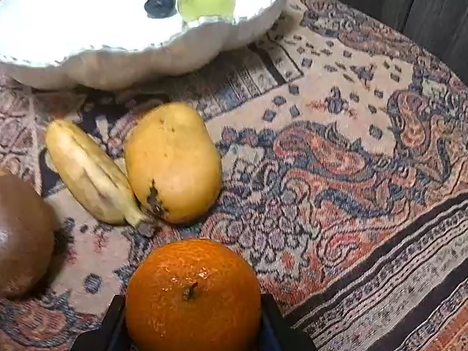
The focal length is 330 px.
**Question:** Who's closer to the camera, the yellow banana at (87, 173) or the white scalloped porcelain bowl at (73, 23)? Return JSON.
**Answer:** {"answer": "yellow banana"}

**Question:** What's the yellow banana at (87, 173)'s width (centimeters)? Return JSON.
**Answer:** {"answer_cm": 2.9}

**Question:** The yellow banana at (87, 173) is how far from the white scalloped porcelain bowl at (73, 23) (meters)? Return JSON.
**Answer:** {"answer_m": 0.209}

